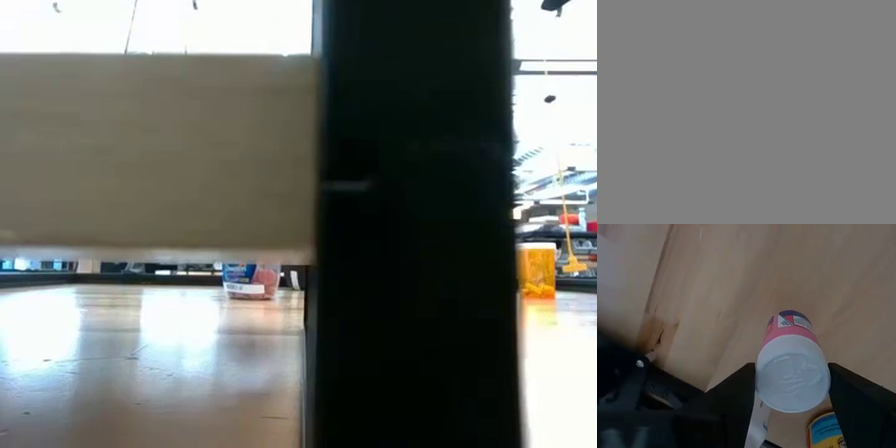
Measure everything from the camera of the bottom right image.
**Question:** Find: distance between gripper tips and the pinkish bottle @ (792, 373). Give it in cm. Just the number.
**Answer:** 1.6

